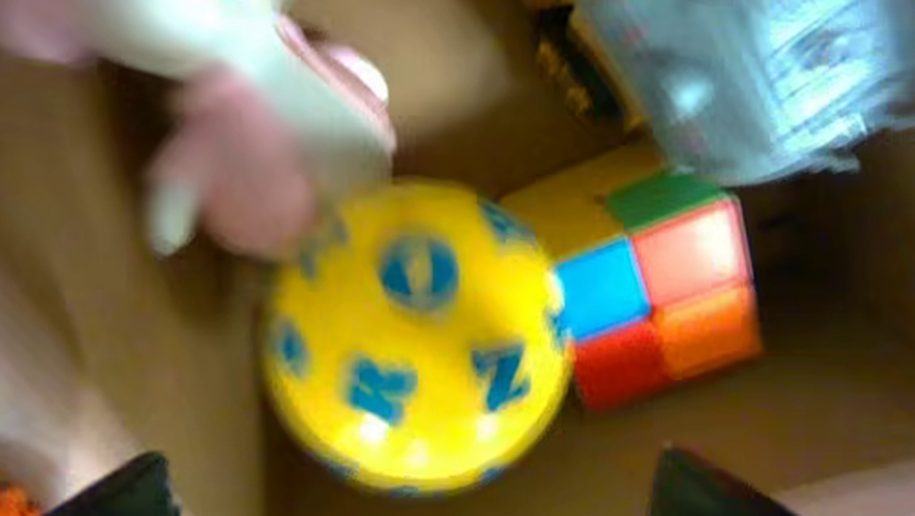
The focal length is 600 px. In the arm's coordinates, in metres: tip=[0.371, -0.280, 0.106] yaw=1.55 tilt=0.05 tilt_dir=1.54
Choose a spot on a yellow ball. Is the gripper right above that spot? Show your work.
Yellow ball: pixel (415, 358)
Spot straight below the gripper: (407, 331)
Gap right in the picture ≈ 0.002 m
Gap up in the picture ≈ -0.005 m
Picture right, in the arm's axes = (cos(yaw), sin(yaw)) = (cos(1.55), sin(1.55)) = (0.021, 1.000)
Picture up, in the arm's axes = (-sin(yaw), cos(yaw)) = (-1.000, 0.021)
Move = gap right × picture right + gap up × picture up = 0.002 × (0.021, 1.000) + (-0.005) × (-1.000, 0.021) = (0.005, 0.002) m
Target = tip + move = (0.371, -0.280) + (0.005, 0.002) = (0.376, -0.278) m
Distance to move = √(0.005² + 0.002²) = 0.005 m
Lined up (within 0.02 m)? 0.005 < 0.02, so yes
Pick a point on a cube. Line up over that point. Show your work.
Cube: pixel (708, 331)
Spot straight below the gripper: (407, 331)
Gap right in the picture ≈ 0.079 m
Gap up in the picture ≈ -0.009 m
Picture right, in the arm's axes = (cos(yaw), sin(yaw)) = (cos(1.55), sin(1.55)) = (0.021, 1.000)
Picture up, in the arm's axes = (-sin(yaw), cos(yaw)) = (-1.000, 0.021)
Move = gap right × picture right + gap up × picture up = 0.079 × (0.021, 1.000) + (-0.009) × (-1.000, 0.021) = (0.011, 0.079) m
Target = tip + move = (0.371, -0.280) + (0.011, 0.079) = (0.382, -0.201) m
Distance to move = √(0.011² + 0.079²) = 0.080 m
Lined up already (within 0.02 m)? 0.080 ≥ 0.02, so no
